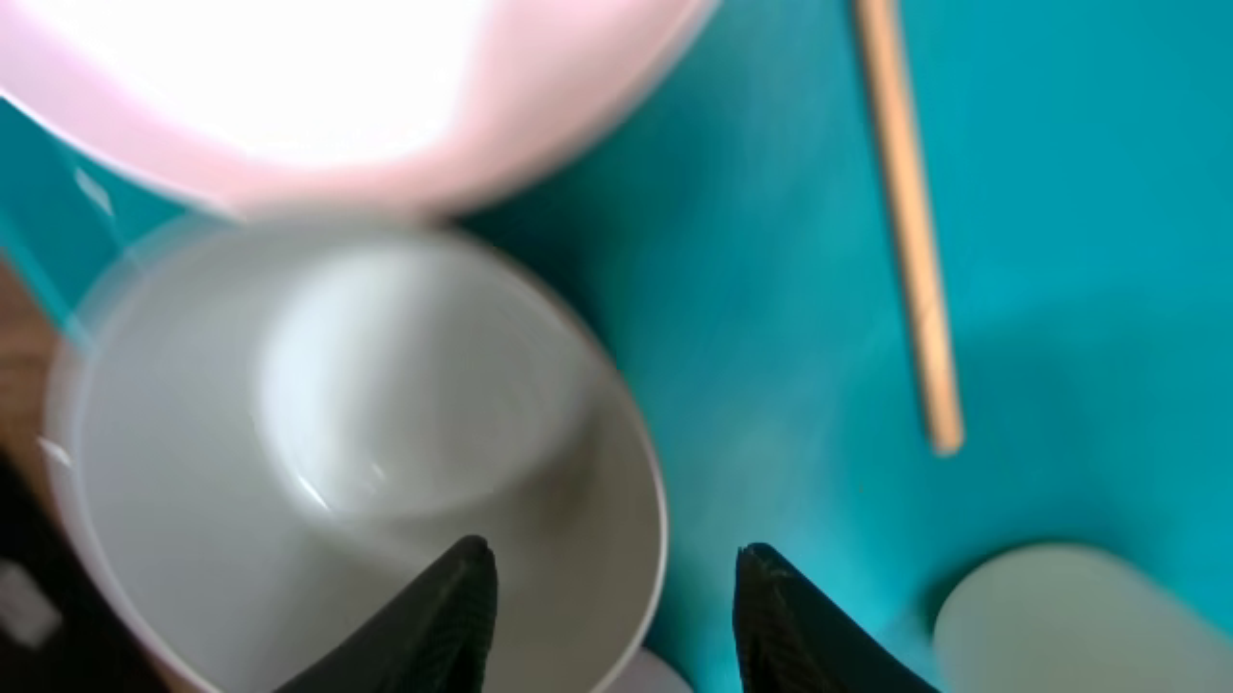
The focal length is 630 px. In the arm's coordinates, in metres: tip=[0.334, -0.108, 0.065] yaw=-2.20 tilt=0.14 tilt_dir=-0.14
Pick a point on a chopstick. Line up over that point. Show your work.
Chopstick: pixel (889, 77)
Where the gripper would land: (630, 415)
Offset right in the image ≈ 0.052 m
Offset up in the image ≈ 0.075 m
Image right, in the arm's axes = (cos(yaw), sin(yaw)) = (cos(-2.20), sin(-2.20)) = (-0.589, -0.808)
Image up, in the arm's axes = (-sin(yaw), cos(yaw)) = (0.808, -0.589)
Move = offset right · image right + offset up · image up = 0.052 · (-0.589, -0.808) + 0.075 · (0.808, -0.589) = (0.030, -0.086) m
Goal = tip + move = (0.334, -0.108) + (0.030, -0.086) = (0.364, -0.194) m
Length of the move = √(0.030² + (-0.086)²) = 0.091 m
Lined up before moving (within 0.02 m)? 0.091 ≥ 0.02, so no
